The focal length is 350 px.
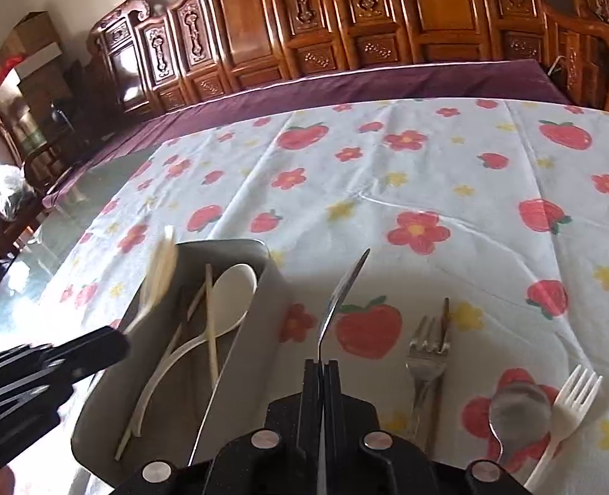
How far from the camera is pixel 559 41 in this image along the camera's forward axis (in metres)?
0.637

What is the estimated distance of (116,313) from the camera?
355 mm

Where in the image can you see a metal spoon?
(342, 295)

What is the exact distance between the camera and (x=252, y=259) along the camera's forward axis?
11.19 inches

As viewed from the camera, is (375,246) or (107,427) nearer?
(107,427)

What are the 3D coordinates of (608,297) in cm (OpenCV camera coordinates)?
(23.9, 3.1, 19.1)

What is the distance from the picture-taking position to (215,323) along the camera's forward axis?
275mm

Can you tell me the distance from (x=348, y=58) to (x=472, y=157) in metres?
0.903

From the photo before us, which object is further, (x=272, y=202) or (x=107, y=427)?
(x=272, y=202)

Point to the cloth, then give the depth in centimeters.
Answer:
(491, 177), 32.4 centimeters

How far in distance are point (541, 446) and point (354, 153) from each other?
0.377 metres

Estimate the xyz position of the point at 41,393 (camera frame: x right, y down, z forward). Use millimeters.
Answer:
(-118, 60, 110)

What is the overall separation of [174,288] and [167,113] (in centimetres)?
143.3

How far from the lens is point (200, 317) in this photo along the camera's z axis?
0.999 ft

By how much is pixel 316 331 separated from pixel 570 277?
21.3cm

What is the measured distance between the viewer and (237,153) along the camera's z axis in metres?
0.537

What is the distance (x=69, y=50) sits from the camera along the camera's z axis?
1.430 meters

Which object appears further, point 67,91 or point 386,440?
point 67,91

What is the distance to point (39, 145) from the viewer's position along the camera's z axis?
136.8cm
